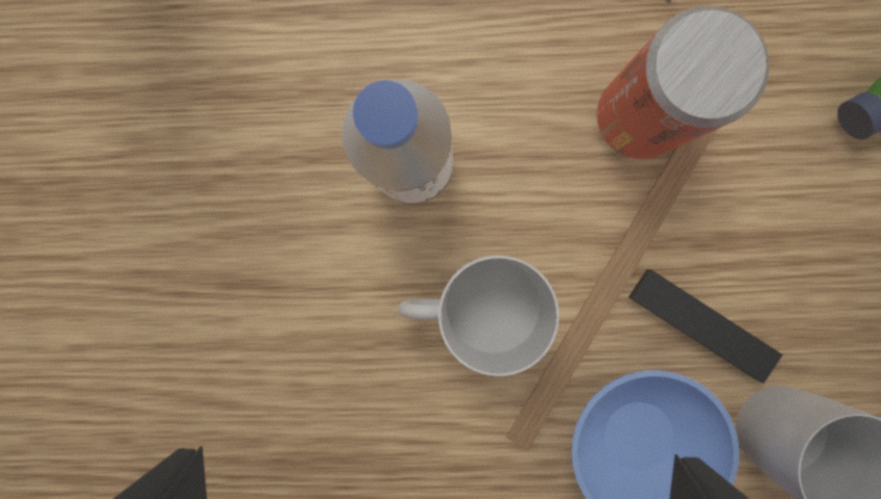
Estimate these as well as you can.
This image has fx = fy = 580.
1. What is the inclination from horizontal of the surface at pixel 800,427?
89 deg.
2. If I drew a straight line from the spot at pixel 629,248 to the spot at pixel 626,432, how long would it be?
14 centimetres.
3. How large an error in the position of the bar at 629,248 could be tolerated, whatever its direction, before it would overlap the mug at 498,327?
2 centimetres.
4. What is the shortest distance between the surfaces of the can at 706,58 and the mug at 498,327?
11 centimetres.
